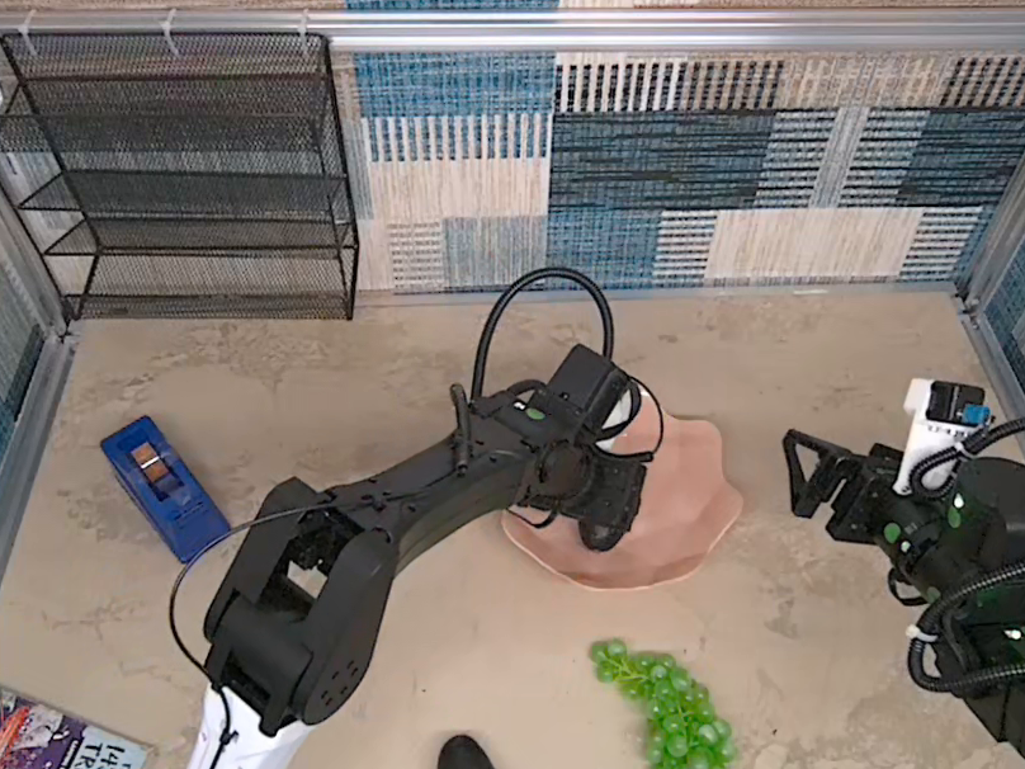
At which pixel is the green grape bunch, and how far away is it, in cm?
(693, 753), 83.3 cm
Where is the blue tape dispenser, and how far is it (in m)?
(141, 457), 0.993 m
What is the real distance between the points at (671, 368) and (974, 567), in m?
0.561
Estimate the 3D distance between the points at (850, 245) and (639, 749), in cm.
70.6
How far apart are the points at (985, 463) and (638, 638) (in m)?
0.383
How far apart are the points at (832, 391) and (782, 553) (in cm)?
23.7
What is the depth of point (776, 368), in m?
1.165
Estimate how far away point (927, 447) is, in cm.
73.8
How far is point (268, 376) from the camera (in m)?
1.161
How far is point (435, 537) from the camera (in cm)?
66.2
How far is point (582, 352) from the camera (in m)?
0.810
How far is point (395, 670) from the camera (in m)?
0.924
